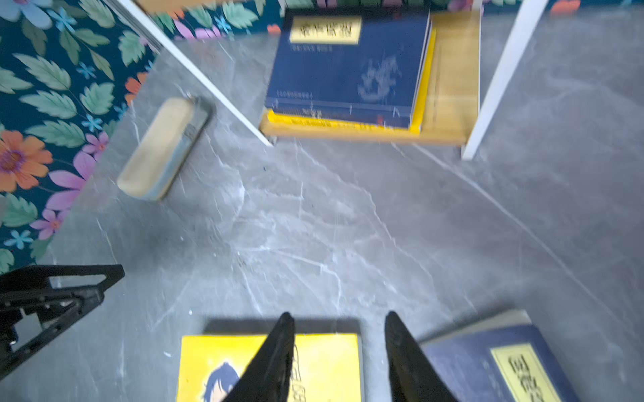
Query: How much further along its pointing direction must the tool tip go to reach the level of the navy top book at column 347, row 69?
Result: That'd be 24 cm.
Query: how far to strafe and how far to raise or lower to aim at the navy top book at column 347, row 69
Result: Correction is 2 cm right and 9 cm up.
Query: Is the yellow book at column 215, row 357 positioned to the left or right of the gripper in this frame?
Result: Left!
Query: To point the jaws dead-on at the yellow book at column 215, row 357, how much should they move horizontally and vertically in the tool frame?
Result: Move 14 cm left and 18 cm down.
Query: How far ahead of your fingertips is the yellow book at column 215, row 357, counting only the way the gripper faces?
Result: Approx. 9 cm.
